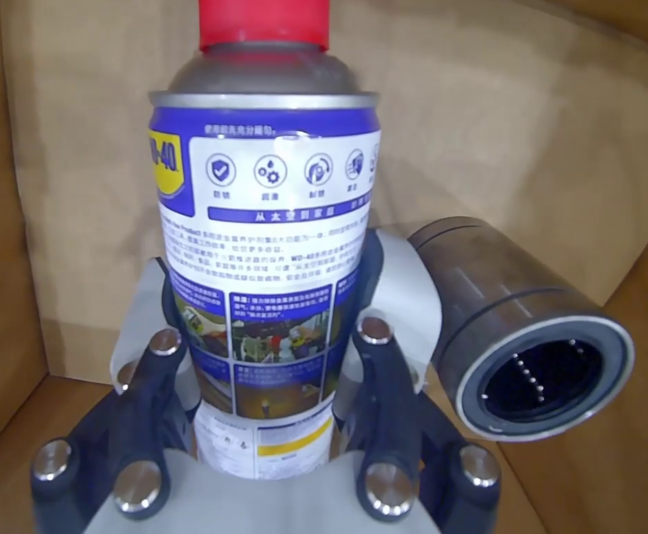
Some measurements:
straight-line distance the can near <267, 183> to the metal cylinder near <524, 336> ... 74 millimeters
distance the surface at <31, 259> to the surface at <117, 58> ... 96 millimeters
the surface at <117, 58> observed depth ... 98 millimeters
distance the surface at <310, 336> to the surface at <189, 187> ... 50 millimeters
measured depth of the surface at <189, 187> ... 71 millimeters
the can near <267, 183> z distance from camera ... 69 millimeters
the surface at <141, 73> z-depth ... 102 millimeters
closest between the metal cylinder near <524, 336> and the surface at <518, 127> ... the metal cylinder near <524, 336>
